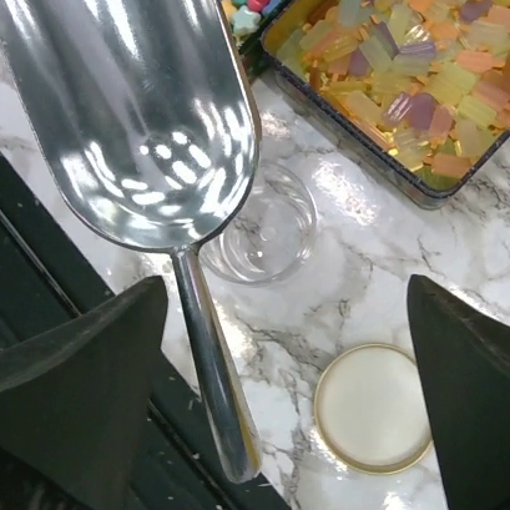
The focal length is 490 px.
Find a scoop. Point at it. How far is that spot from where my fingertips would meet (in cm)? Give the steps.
Where the fingertips would meet: pixel (285, 288), depth ≈ 14.9 cm
Scoop: pixel (127, 84), depth ≈ 12.4 cm
Ahead = object depth - fingertip depth = 12.4 - 14.9 = -2.5 cm
Right of the fingertips ≈ -3.9 cm
Down from the fingertips ≈ -5.5 cm
Distance = √(ahead² + right² + down²) = √((-2.5)² + (-3.9)² + (-5.5)²) = 7.2 cm
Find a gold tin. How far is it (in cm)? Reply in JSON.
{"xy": [352, 134], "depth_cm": 32.9}
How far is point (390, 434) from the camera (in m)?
0.338
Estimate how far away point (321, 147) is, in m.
0.377
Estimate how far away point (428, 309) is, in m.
0.123
